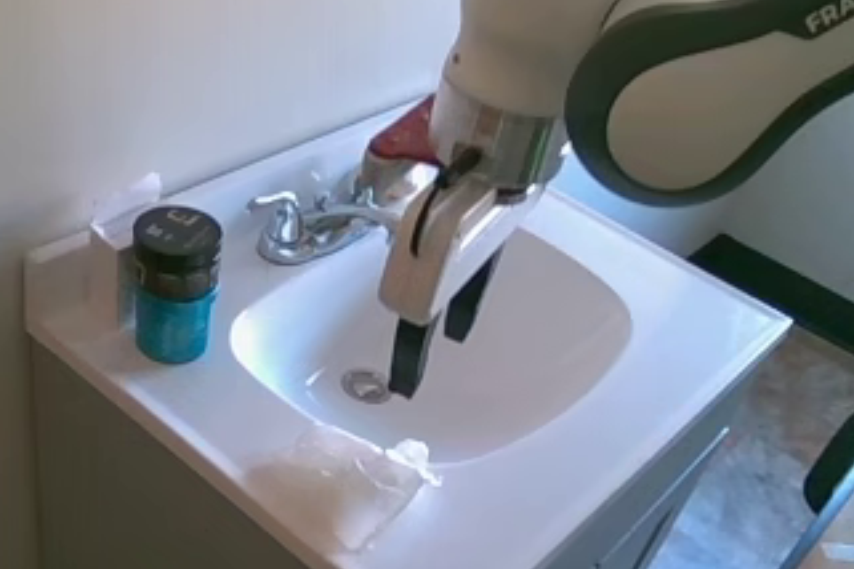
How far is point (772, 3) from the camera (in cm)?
46.0
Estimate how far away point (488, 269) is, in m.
0.754
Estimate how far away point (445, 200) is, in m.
0.608
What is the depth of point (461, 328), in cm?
79.2
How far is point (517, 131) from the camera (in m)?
0.602
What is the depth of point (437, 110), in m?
0.629
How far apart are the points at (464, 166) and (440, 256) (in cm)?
5.7
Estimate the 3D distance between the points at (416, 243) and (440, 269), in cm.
2.4
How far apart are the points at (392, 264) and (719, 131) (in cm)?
20.1
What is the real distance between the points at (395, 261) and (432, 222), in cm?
3.4
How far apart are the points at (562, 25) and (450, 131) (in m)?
0.089
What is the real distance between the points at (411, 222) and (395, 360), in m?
0.135
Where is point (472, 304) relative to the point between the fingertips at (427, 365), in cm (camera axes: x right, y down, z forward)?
3.4, -4.5, -0.1
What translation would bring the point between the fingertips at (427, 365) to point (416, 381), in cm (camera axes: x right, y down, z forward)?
-1.4, 1.3, -5.4
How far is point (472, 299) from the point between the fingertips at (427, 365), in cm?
5.9
